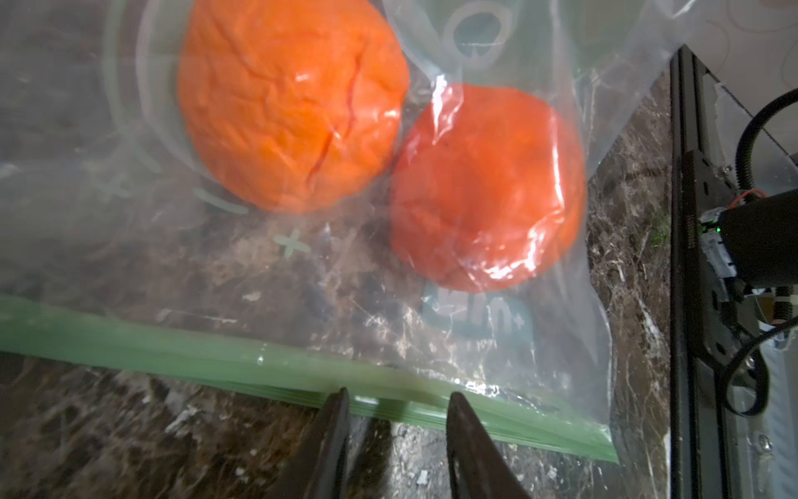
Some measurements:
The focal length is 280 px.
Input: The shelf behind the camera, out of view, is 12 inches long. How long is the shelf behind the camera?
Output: The shelf is 12 inches long.
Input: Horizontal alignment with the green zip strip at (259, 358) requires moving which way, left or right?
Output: left
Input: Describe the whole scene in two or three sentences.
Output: A clear plastic bag with a green strip along its edge lies on a dark, mottled stone-look surface, with two round orange objects seen through the plastic. Two dark gripper fingers reach in from the bottom of the picture. Black hardware and cables are visible on the right.
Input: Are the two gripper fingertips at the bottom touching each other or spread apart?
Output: Spread apart
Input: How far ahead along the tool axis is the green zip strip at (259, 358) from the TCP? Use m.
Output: 0.010 m
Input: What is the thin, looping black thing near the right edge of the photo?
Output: It is a black cable.
